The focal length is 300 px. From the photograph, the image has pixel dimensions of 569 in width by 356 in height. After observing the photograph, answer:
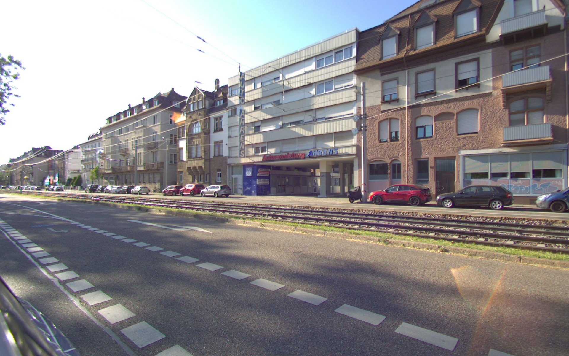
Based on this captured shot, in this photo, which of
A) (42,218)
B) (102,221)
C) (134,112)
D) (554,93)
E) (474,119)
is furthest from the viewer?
(134,112)

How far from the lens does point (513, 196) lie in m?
17.2

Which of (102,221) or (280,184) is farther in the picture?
(280,184)

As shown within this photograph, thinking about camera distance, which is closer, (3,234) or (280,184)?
(3,234)

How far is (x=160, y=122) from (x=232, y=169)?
75.3 ft

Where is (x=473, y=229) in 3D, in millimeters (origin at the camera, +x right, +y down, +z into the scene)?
(6520, 1714, 9954)

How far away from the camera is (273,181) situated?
131ft

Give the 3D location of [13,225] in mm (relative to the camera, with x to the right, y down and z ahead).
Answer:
(-9425, 1677, 10436)

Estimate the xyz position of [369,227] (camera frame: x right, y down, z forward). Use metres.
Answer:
(3.22, 1.76, 10.58)

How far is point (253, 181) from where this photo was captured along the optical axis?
1491 inches

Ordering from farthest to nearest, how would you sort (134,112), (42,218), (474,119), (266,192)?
(134,112) > (266,192) > (474,119) > (42,218)

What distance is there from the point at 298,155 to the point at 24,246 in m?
27.0

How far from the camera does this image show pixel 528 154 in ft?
64.9

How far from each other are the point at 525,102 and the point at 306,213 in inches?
691

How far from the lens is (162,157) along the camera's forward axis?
181 feet

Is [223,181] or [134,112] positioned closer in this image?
[223,181]

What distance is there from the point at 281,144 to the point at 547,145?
915 inches

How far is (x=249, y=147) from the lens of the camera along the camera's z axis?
1511 inches

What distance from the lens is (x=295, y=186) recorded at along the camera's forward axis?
43.9 meters

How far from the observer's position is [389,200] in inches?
842

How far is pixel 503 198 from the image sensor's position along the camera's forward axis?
16.8 metres

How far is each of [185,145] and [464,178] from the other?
126 feet

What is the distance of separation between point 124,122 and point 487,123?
66.7 m
